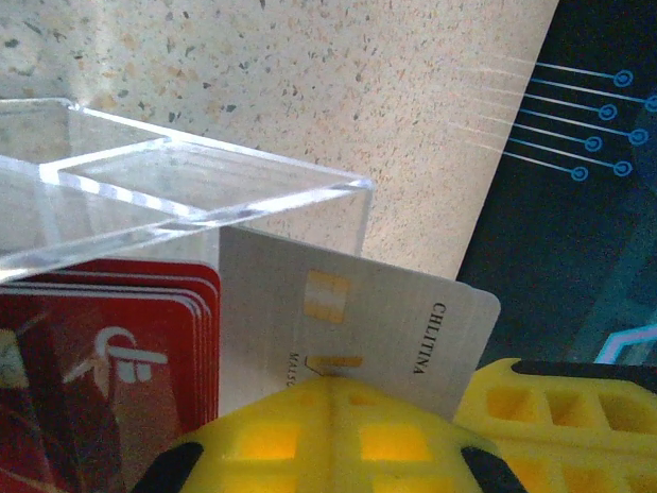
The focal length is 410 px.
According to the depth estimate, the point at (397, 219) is twenty-nine centimetres from the camera.
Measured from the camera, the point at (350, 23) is sixteen centimetres away.
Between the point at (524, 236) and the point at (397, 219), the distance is thirty-five centimetres.
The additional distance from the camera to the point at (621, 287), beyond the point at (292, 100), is thirty-seven centimetres.
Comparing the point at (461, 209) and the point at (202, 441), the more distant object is the point at (461, 209).
